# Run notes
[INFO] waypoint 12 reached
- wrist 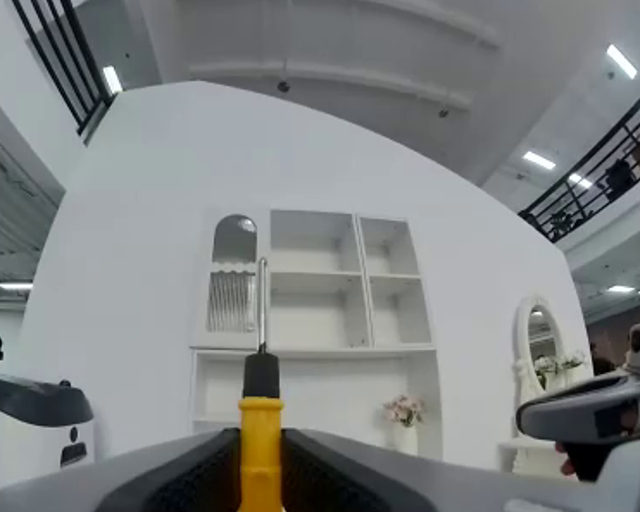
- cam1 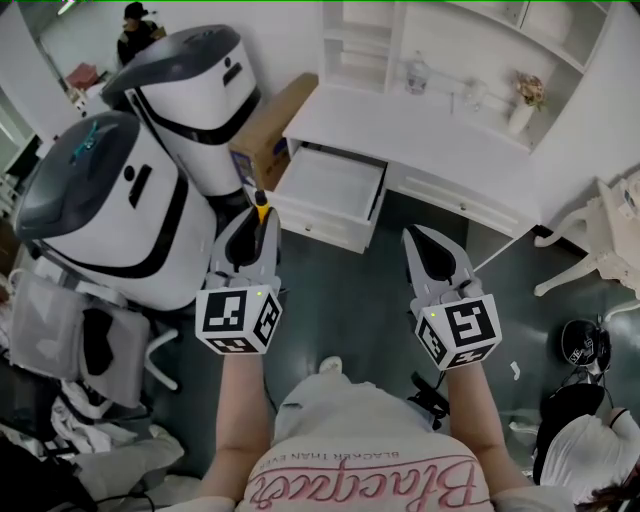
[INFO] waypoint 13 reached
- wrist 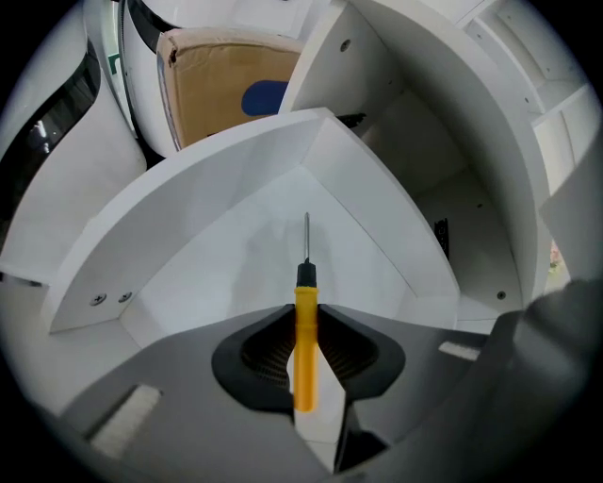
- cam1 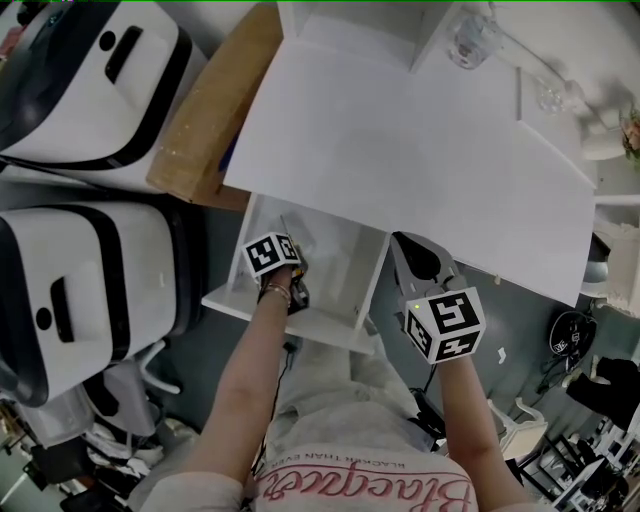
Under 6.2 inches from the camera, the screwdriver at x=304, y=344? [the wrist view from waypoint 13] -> yes
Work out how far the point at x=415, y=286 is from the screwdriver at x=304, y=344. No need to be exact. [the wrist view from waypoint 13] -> 9 inches
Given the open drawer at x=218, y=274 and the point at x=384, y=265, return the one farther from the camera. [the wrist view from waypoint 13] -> the point at x=384, y=265
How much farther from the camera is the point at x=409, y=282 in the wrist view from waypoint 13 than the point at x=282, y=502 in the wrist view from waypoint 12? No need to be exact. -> 5 inches
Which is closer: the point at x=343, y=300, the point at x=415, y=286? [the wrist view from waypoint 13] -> the point at x=343, y=300
